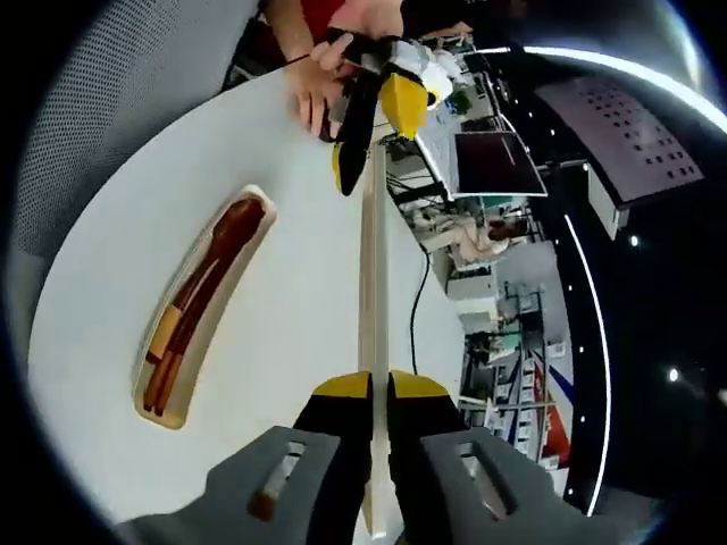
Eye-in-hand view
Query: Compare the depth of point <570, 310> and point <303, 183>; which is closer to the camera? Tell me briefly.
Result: The nearer one is point <303, 183>.
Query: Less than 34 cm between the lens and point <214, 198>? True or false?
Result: True
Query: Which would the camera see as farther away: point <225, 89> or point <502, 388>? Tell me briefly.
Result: Point <502, 388> is deeper.
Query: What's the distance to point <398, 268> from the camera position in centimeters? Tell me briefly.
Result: Around 51.7 cm.
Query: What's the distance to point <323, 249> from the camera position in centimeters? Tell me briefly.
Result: Roughly 32.4 cm from the viewpoint.
